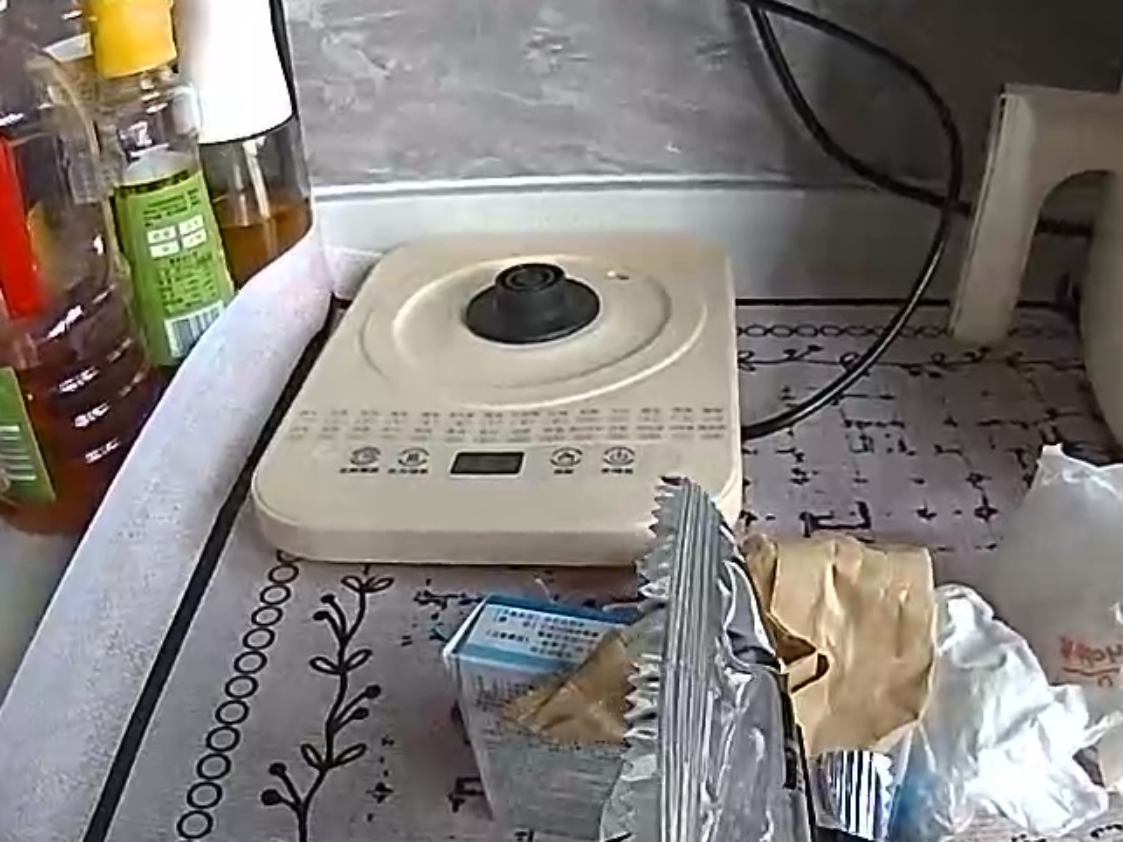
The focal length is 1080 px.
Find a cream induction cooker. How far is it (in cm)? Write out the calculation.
Pixel: (503, 400)
Endpoints: (295, 403), (736, 398)
Apparent span = sqrt((736 - 295)^2 + (403 - 398)^2) = 441 px
Physical span ≈ 17.0 cm
Depth = focal length * physical span / apparent span = 1080 * 17.0 / 441 = 41.6 cm
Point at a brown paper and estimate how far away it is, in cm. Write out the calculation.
Pixel: (853, 612)
Endpoints: (839, 535), (839, 748)
Apparent span = 748 - 535 = 213 px
Physical span ≈ 4.6 cm
Depth = focal length * physical span / apparent span = 1080 * 4.6 / 213 = 23.3 cm
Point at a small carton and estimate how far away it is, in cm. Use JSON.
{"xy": [512, 643], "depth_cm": 24.4}
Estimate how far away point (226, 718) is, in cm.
30.1
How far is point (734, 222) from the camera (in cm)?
51.4
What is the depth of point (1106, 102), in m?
0.385
